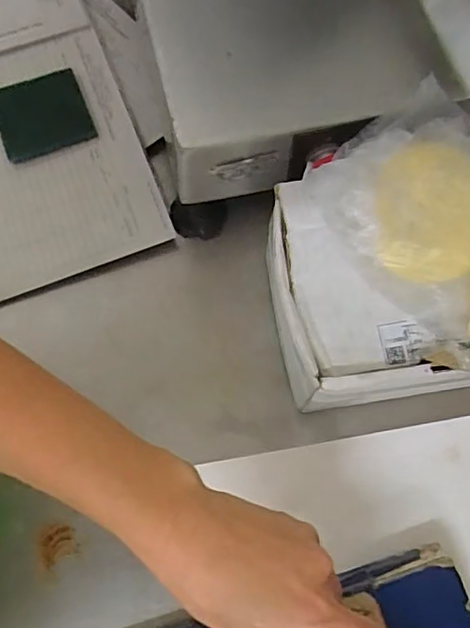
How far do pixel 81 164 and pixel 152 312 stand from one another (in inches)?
5.49

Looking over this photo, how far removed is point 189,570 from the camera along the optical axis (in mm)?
262

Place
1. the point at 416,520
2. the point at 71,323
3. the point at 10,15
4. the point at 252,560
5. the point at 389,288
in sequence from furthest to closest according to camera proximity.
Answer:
the point at 10,15, the point at 71,323, the point at 416,520, the point at 389,288, the point at 252,560

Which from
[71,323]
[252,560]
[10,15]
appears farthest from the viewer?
[10,15]

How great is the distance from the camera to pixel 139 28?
50.8cm

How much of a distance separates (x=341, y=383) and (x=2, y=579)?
256mm

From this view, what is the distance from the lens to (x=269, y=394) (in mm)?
407

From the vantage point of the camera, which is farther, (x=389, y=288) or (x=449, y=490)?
(x=449, y=490)

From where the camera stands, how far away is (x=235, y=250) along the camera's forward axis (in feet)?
1.446

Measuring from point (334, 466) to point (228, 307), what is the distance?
0.143 m

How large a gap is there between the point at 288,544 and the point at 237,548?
0.088 ft

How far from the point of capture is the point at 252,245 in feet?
1.438

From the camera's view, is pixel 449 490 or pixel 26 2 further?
pixel 26 2

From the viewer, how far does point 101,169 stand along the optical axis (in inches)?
17.70

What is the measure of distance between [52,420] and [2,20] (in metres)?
0.430

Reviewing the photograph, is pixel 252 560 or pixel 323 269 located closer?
pixel 252 560

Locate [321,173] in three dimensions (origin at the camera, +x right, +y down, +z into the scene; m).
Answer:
(0.053, -0.086, 0.326)

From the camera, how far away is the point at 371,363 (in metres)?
0.334

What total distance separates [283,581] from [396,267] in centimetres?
18.1

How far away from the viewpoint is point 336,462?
1.263 feet

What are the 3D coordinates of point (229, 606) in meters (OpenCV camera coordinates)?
(-0.002, 0.135, 0.259)

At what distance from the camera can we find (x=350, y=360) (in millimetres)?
335

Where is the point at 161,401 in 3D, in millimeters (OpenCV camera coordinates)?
(-54, 64, 407)
